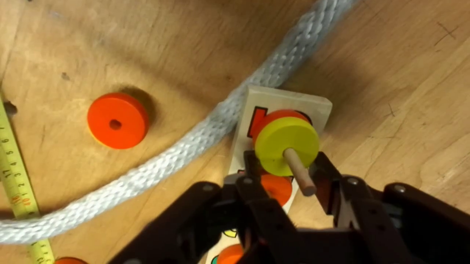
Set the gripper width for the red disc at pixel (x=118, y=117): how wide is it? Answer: 0.036 m
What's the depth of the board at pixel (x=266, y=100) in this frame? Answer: 0.160 m
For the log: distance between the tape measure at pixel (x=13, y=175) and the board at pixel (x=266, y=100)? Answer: 0.194 m
